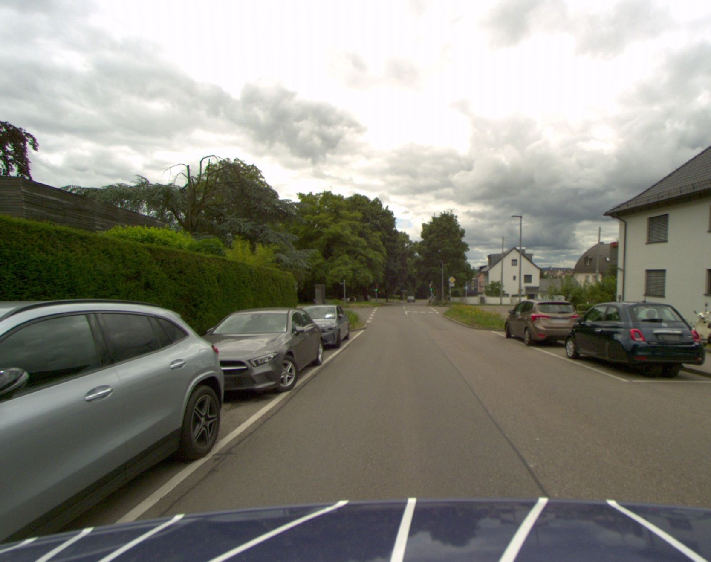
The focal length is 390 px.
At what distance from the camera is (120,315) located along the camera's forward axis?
26.8ft

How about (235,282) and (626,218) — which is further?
(626,218)

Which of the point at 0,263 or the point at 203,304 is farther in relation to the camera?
the point at 203,304

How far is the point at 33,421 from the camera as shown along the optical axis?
2.50 meters

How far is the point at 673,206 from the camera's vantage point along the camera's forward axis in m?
16.5

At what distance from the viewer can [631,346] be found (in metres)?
6.67

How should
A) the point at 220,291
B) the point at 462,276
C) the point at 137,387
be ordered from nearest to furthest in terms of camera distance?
1. the point at 137,387
2. the point at 220,291
3. the point at 462,276

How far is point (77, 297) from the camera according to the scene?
23.7ft

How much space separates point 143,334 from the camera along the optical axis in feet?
12.5

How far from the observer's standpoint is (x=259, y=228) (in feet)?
85.4

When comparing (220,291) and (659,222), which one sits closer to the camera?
(220,291)

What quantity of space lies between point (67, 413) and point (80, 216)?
13.4m

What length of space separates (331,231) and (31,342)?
164 ft

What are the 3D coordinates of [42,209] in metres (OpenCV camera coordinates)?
(-8.46, -1.92, 12.39)

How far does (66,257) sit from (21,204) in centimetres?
622

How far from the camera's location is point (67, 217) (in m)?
13.3

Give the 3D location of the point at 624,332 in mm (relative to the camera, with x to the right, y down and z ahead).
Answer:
(5371, 1011, 6924)

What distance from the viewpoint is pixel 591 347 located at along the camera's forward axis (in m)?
8.07

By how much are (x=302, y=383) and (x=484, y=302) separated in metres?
47.9

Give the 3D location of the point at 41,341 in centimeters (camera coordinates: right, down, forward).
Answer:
(-196, 40, 280)

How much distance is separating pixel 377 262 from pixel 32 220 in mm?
42438

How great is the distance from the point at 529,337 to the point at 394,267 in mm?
49770

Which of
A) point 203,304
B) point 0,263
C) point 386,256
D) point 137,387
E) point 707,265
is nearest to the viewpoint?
point 137,387
